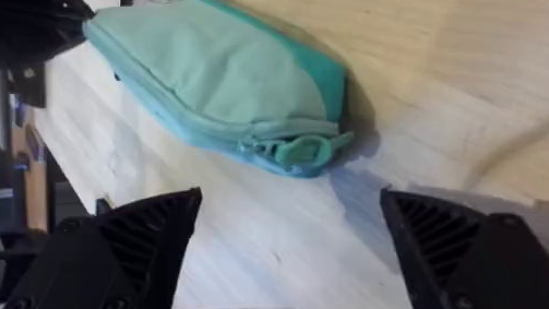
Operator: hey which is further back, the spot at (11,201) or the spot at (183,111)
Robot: The spot at (11,201)
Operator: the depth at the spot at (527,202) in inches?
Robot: 6.8 inches
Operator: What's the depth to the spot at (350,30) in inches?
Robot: 9.3 inches
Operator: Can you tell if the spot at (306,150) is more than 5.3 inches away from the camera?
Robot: Yes
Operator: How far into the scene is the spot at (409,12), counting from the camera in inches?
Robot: 8.2 inches
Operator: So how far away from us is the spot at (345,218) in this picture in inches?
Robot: 10.0 inches
